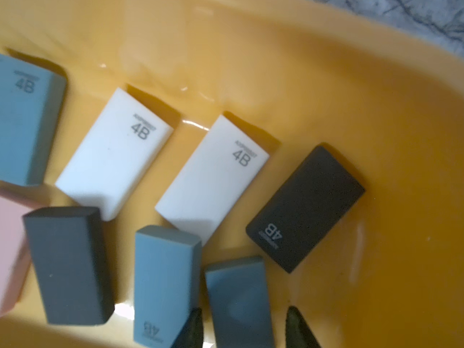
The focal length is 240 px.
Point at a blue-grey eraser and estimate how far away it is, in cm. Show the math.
Position in the image: (241, 312)
Endpoints: (213, 323), (270, 315)
Size in pixels = sqrt((270 - 213)**2 + (323 - 315)**2) = 58 px
True size ~ 2.3 cm
Distance = focal length * true size / size in pixels = 240 * 2.3 / 58 = 9.5 cm
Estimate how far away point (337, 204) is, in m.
0.094
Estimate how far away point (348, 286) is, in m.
0.105
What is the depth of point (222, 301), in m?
0.097
